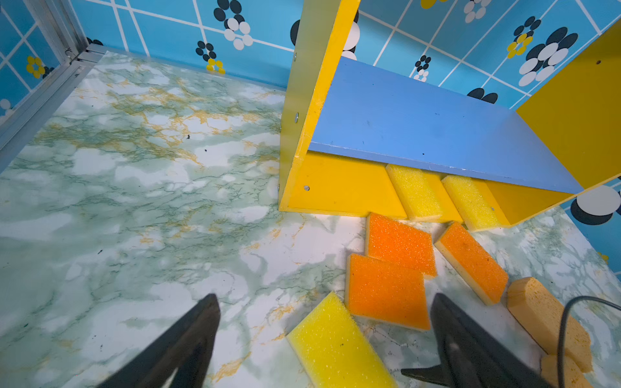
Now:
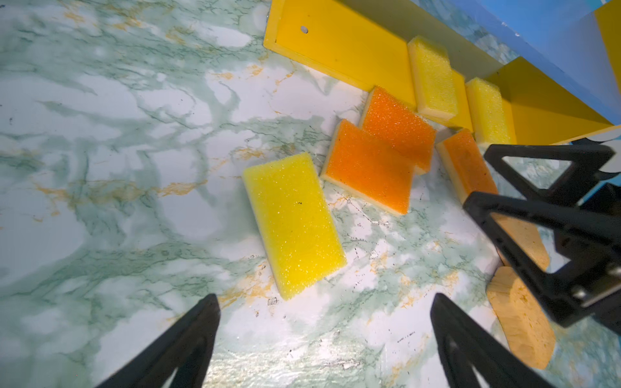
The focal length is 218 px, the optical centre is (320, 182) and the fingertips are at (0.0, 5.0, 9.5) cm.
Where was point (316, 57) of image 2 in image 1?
[319, 206]
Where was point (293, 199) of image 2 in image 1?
[335, 343]
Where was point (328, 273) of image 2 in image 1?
out of view
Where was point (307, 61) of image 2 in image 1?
[313, 210]
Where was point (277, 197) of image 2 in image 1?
[321, 346]
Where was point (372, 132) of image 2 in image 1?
[378, 256]
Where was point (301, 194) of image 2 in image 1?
[340, 336]
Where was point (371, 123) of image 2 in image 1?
[375, 248]
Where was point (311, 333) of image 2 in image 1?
out of view
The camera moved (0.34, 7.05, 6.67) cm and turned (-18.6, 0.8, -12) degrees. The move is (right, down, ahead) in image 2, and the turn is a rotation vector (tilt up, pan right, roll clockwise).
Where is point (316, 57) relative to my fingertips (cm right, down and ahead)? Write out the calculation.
Match in image 1: (319, 206)
Lens distortion: small, but non-square pixels can throw off triangulation
Depth by eye ≈ 27.4 cm
Right of the camera ≈ -0.6 cm
Down from the camera ≈ -14.7 cm
Offset = (right, down, depth) - fingertips = (-0.6, -14.7, 27.4) - (0.0, 5.0, 9.5) = (-0.6, -19.7, 17.9) cm
Would closing now pinch that exact spot? no
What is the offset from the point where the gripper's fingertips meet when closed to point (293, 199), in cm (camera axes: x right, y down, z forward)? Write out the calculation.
Match in image 1: (335, 343)
Lens distortion: small, but non-square pixels can throw off triangulation
Depth by eye ≈ 21.4 cm
Right of the camera ≈ -2.7 cm
Down from the camera ≈ 1.5 cm
Offset = (right, down, depth) - fingertips = (-2.7, 1.5, 21.4) - (0.0, 5.0, 9.5) = (-2.7, -3.5, 11.9) cm
Would closing now pinch that exact spot? no
